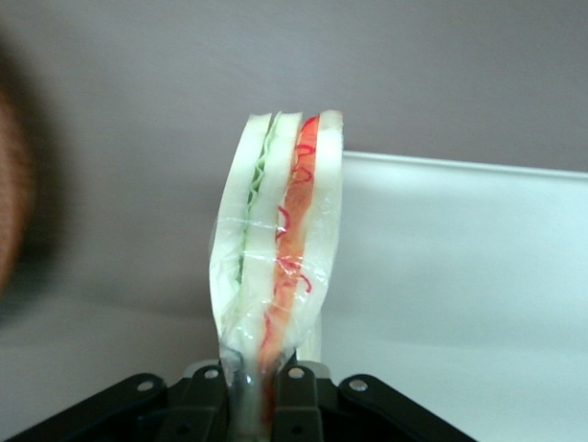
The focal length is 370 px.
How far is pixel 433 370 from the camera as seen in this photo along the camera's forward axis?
1.042ft

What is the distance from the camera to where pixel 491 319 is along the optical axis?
0.996 feet

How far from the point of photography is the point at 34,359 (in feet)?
1.083

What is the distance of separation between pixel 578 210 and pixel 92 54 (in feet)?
1.232

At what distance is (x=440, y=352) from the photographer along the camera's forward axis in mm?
313

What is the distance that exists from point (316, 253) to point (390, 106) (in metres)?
0.168

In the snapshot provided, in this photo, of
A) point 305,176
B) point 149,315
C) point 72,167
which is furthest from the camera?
point 149,315

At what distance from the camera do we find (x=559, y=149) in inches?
10.59

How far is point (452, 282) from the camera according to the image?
0.296 m

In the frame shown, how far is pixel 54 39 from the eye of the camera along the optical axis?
0.262 metres

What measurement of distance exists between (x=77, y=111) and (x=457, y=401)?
39.1cm

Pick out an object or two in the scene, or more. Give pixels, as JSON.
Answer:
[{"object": "clear-wrapped sandwich", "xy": [281, 248]}]

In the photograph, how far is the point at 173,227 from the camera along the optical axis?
0.294 m

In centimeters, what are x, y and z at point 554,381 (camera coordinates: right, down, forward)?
(22.3, 13.7, 31.6)

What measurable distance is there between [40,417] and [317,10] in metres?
0.426

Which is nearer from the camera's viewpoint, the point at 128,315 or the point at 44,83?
the point at 44,83

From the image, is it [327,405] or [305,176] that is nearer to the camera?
[327,405]

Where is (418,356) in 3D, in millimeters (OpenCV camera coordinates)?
(107, 115, 315)
